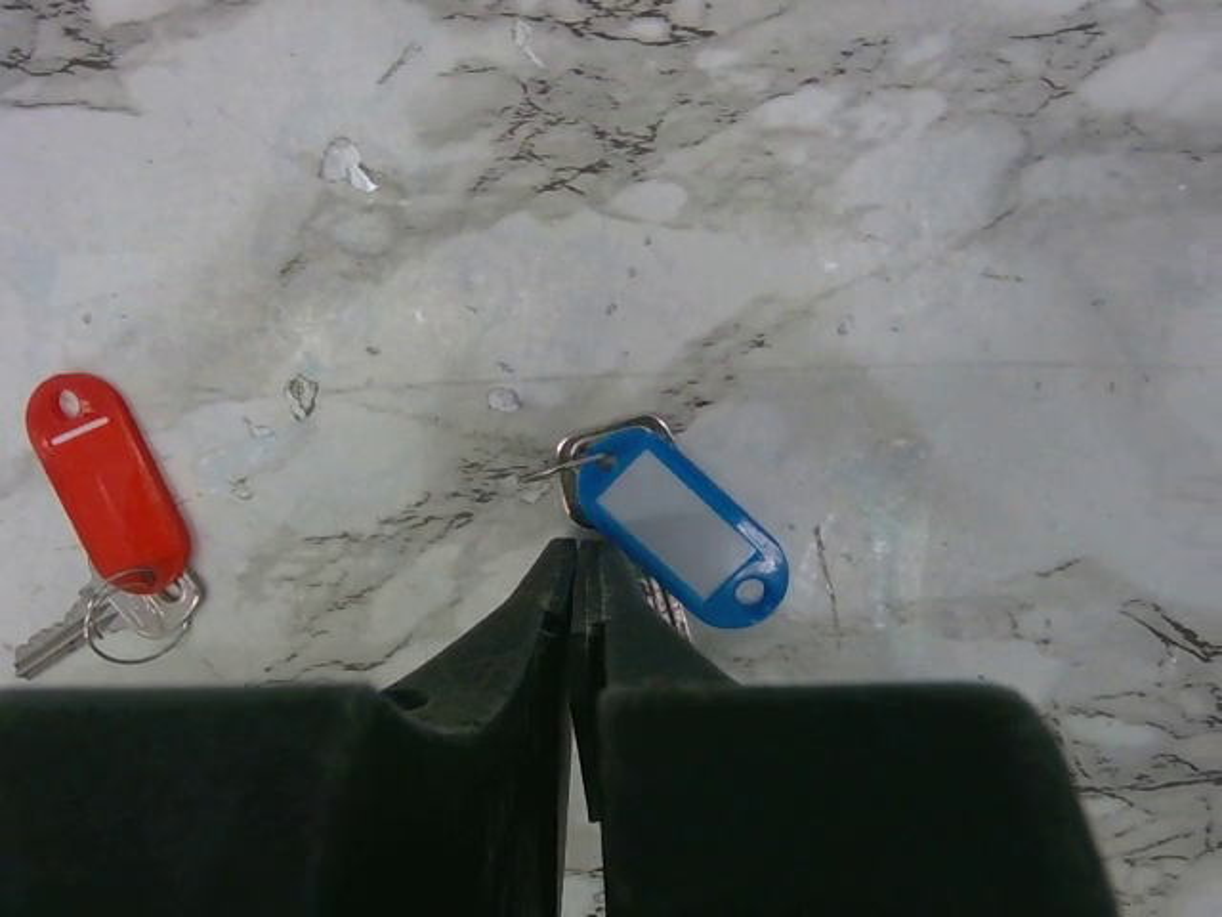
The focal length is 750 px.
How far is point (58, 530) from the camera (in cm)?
16.3
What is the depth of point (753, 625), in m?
0.153
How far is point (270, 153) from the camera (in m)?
0.141
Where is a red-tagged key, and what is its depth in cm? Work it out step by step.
Pixel: (96, 457)
Endpoints: (56, 377), (161, 587)
Size in pixels = √((161 - 56)² + (587 - 377)²) = 235 px
Physical size ≈ 4.9 cm
Distance from the camera = focal length × physical size / size in pixels = 750 × 4.9 / 235 = 15.6 cm
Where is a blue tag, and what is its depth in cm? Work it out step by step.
Pixel: (646, 497)
Endpoints: (590, 445), (772, 611)
Size in pixels = √((772 - 590)² + (611 - 445)²) = 246 px
Physical size ≈ 4.9 cm
Distance from the camera = focal length × physical size / size in pixels = 750 × 4.9 / 246 = 14.9 cm
